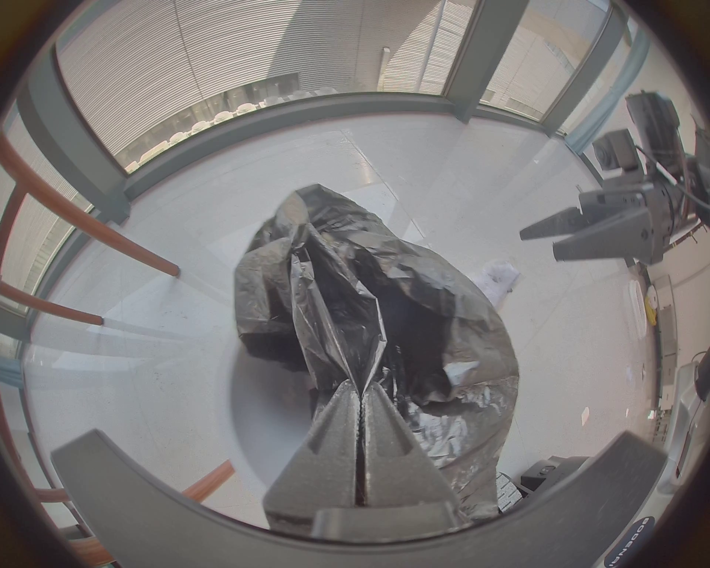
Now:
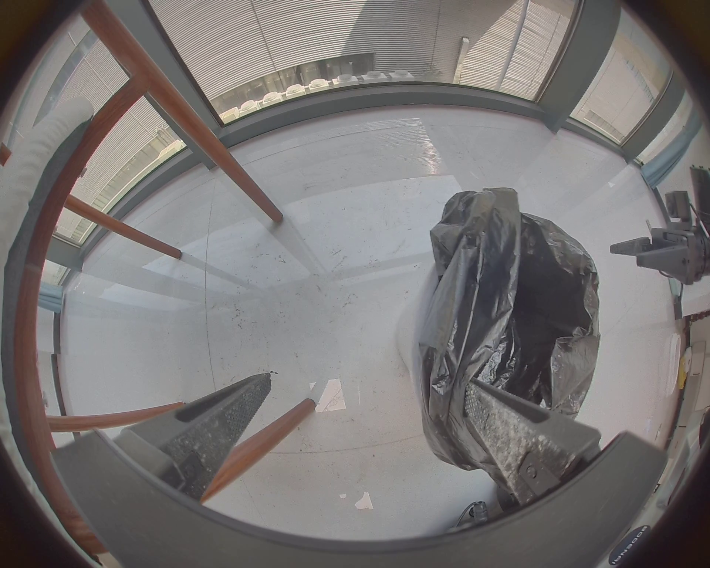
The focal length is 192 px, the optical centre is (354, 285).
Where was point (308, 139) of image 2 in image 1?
[203, 182]
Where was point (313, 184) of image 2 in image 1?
[205, 230]
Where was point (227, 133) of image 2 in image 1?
[132, 187]
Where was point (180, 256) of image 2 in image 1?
[102, 323]
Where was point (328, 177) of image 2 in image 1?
[219, 220]
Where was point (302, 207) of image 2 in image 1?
[196, 257]
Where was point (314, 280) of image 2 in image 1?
[214, 332]
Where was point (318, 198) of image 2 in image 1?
[210, 244]
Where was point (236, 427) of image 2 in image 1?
on the gripper
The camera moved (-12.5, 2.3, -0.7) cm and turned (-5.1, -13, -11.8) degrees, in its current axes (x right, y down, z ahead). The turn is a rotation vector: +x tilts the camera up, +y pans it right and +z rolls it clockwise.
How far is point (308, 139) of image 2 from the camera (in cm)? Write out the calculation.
In image 1: (203, 182)
Lens distortion: too large to triangulate
Estimated depth ≈ 48.1 cm
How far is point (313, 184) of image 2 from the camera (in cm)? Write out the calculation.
In image 1: (205, 230)
Lens distortion: too large to triangulate
Estimated depth ≈ 44.0 cm
